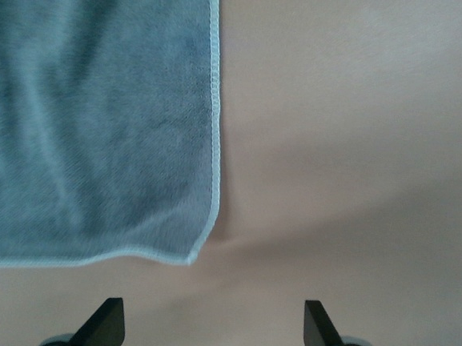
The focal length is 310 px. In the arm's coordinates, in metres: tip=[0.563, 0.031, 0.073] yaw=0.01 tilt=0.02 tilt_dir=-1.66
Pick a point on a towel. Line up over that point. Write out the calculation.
Towel: pixel (99, 91)
Where the gripper would land: (222, 260)
Gap right in the picture ≈ -0.082 m
Gap up in the picture ≈ 0.123 m
Picture right, in the arm's axes = (cos(yaw), sin(yaw)) = (cos(0.01), sin(0.01)) = (1.000, 0.010)
Picture up, in the arm's axes = (-sin(yaw), cos(yaw)) = (-0.010, 1.000)
Move = gap right * picture right + gap up * picture up = -0.082 * (1.000, 0.010) + 0.123 * (-0.010, 1.000) = (-0.083, 0.122) m
Target = tip + move = (0.563, 0.031) + (-0.083, 0.122) = (0.480, 0.153) m
Length of the move = sqrt((-0.083)^2 + 0.122^2) = 0.148 m
Lined up to begin with (within 0.02 m)? 0.148 >= 0.02, so no
